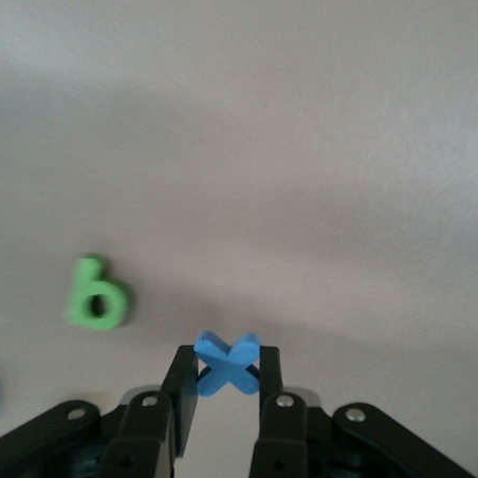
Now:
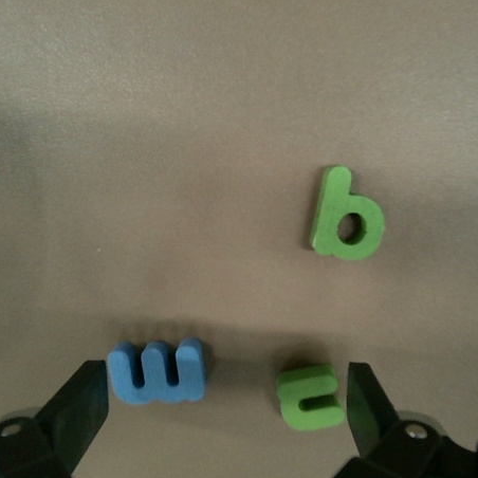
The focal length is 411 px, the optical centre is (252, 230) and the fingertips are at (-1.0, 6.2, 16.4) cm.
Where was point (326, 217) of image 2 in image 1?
[73, 296]
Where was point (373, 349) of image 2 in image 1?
[122, 398]
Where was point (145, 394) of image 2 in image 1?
out of view
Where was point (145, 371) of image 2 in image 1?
out of view
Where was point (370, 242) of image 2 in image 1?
[111, 318]
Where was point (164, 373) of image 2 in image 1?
out of view
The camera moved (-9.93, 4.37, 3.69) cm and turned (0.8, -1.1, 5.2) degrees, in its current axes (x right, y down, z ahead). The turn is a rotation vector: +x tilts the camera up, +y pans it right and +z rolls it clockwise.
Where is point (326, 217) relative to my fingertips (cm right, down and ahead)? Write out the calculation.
In image 1: (73, 296)
Lens distortion: small
Corrected for the turn = (73, 296) rotated by (-0.8, 1.1, -5.2) degrees = (89, 317)
Shift in x = 89 - 326 = -237 px
Pixels from centre = 89 - 252 = -163 px
Depth = (focal length · move right - pixels from centre · move ahead) / shift = (411 · (-9.93) - (-163) · 3.69) / (-237) = (-4081.23 - (-601.47)) / (-237) = -3479.76 / (-237) = 14.7 cm
Right of the camera = (x - centre x) · depth / focal length = (326 - 252) · 14.7 / 411 = 2.6 cm
Down from the camera = (y - centre y) · depth / focal length = (217 - 230) · 14.7 / 411 = -0.5 cm
Offset = (right, down, depth) - fingertips = (2.6, -0.5, 14.7) - (-1.0, 6.2, 16.4) = (3.6, -6.7, -1.7) cm
Would closing now pinch that exact spot? no
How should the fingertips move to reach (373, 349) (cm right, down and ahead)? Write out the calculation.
In image 1: (122, 398)
Lens distortion: small
Corrected for the turn = (122, 398) rotated by (-0.8, 1.1, -5.2) degrees = (146, 415)
Shift in x = 146 - 373 = -227 px
Pixels from centre = 146 - 252 = -106 px
Depth = (focal length · move right - pixels from centre · move ahead) / shift = (411 · (-9.93) - (-106) · 3.69) / (-227) = (-4081.23 - (-391.14)) / (-227) = -3690.09 / (-227) = 16.3 cm
Right of the camera = (x - centre x) · depth / focal length = (373 - 252) · 16.3 / 411 = 4.8 cm
Down from the camera = (y - centre y) · depth / focal length = (349 - 230) · 16.3 / 411 = 4.7 cm
Offset = (right, down, depth) - fingertips = (4.8, 4.7, 16.3) - (-1.0, 6.2, 16.4) = (5.8, -1.5, -0.1) cm
Would closing now pinch that exact spot? no
